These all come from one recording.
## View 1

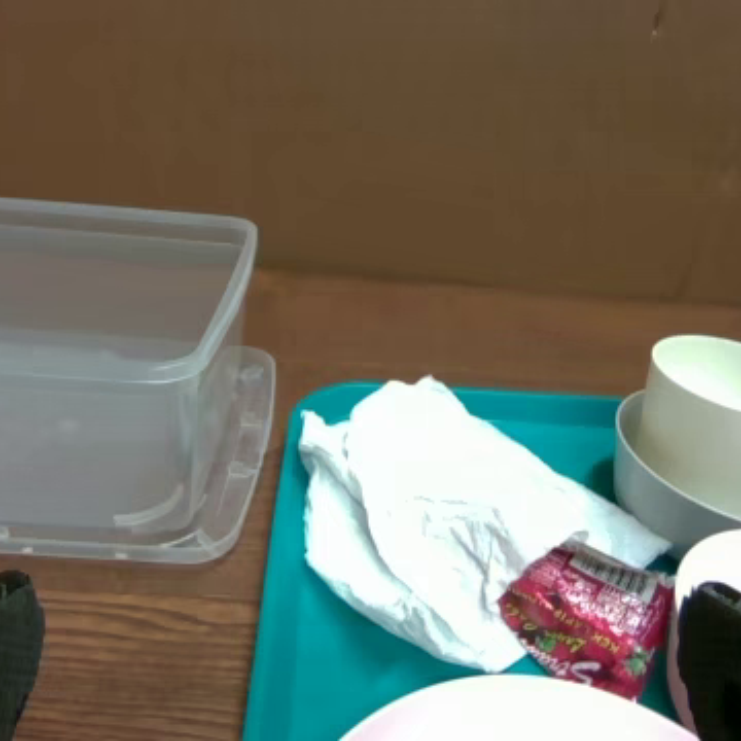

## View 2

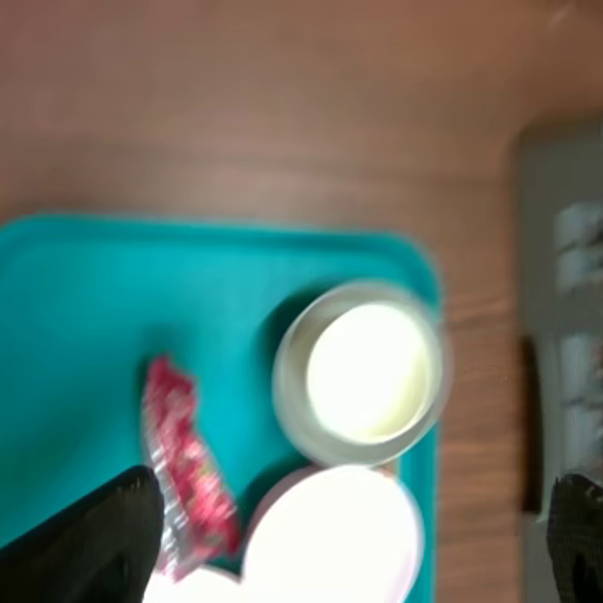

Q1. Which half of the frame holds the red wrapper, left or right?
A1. left

